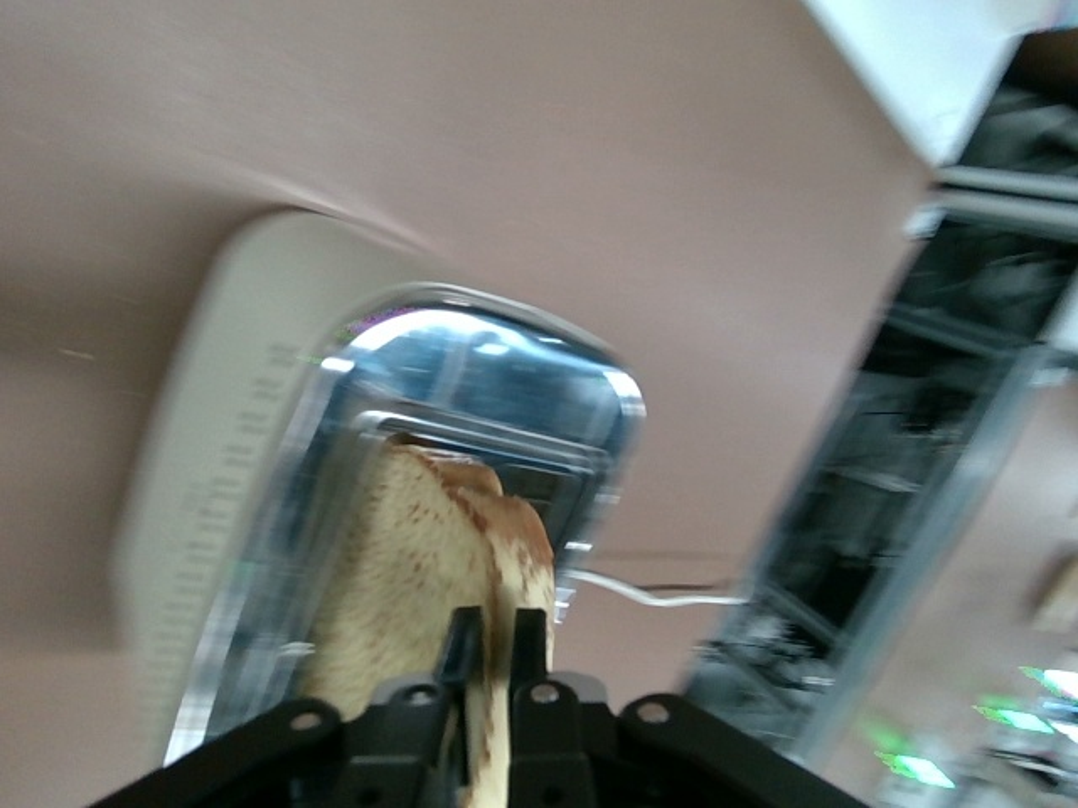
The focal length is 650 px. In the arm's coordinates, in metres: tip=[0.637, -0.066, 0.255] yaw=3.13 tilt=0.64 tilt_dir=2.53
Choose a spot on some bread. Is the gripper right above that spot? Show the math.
Bread: pixel (416, 581)
Going straight down, the gripper lands at: (274, 340)
Error right in the picture ≈ -0.009 m (measured in the arm's xy plane; from this camera angle, the point appears right of the landing spot)
Error up in the picture ≈ 0.002 m
Picture right, in the arm's axes = (cos(yaw), sin(yaw)) = (cos(3.13), sin(3.13)) = (-1.000, 0.012)
Picture up, in the arm's axes = (-sin(yaw), cos(yaw)) = (-0.012, -1.000)
Move = error right * picture right + error up * picture up = -0.009 * (-1.000, 0.012) + 0.002 * (-0.012, -1.000) = (0.009, -0.002) m
Goal = tip + move = (0.637, -0.066) + (0.009, -0.002) = (0.646, -0.068) m
Length of the move = sqrt(0.009^2 + (-0.002)^2) = 0.009 m
Lined up (within 0.02 m)? 0.009 < 0.02, so yes
